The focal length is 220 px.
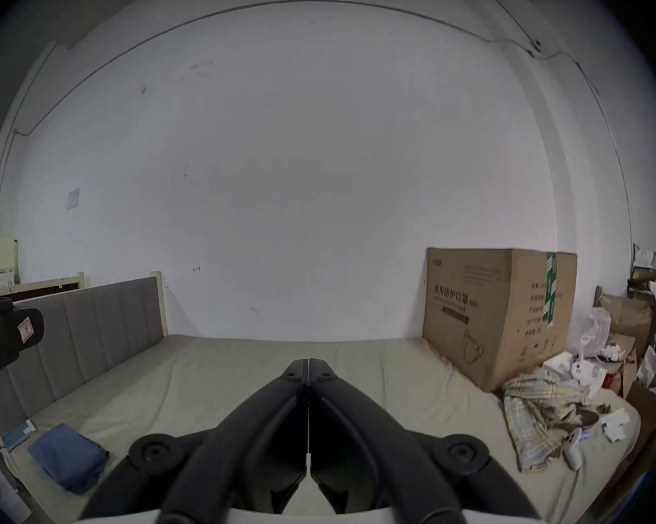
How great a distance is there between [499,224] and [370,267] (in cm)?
95.4

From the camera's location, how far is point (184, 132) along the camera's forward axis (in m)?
1.005

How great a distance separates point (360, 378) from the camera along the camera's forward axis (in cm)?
74.5

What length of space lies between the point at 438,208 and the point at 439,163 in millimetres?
277

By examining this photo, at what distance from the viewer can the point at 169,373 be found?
641mm

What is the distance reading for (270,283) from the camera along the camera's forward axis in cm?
109.2

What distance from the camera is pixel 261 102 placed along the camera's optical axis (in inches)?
40.62

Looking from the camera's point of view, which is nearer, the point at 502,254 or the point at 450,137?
the point at 502,254

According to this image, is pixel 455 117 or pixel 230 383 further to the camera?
pixel 455 117

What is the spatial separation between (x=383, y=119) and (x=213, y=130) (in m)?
0.974

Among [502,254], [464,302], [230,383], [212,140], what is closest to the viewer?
[502,254]

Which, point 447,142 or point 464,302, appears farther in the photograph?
point 447,142

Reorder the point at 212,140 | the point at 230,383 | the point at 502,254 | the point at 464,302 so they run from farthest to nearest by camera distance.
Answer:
1. the point at 212,140
2. the point at 464,302
3. the point at 230,383
4. the point at 502,254

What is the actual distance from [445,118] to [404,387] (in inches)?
58.64

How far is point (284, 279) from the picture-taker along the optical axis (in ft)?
3.601

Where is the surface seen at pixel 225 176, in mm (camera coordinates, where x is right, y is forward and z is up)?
(-540, 1046, 466)

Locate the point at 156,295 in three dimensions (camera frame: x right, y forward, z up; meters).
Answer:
(-0.945, 0.973, -0.178)

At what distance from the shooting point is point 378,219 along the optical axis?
1118 mm

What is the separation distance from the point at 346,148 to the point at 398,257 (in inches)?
25.09

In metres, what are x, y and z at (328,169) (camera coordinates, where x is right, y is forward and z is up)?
(0.008, 1.085, 0.475)

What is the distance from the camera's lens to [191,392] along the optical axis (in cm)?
56.4

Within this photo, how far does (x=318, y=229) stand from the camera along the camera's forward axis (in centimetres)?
109.9

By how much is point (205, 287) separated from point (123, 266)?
653 millimetres
